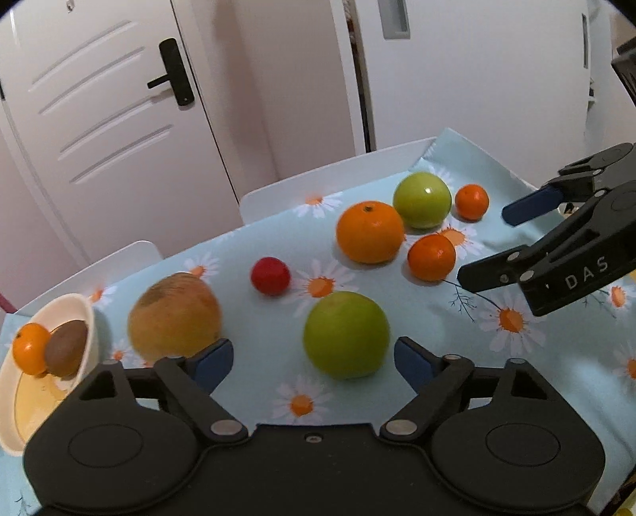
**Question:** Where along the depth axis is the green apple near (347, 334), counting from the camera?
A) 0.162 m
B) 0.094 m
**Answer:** A

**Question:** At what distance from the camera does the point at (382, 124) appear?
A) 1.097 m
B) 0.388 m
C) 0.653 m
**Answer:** B

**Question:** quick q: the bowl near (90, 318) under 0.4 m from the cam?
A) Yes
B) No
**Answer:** A

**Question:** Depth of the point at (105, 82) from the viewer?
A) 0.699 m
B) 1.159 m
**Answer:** A

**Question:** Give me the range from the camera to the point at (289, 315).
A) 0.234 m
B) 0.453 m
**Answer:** A

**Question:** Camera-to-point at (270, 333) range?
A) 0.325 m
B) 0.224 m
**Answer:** B

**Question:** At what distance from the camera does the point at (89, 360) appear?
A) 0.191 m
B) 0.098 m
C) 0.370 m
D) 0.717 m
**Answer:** A

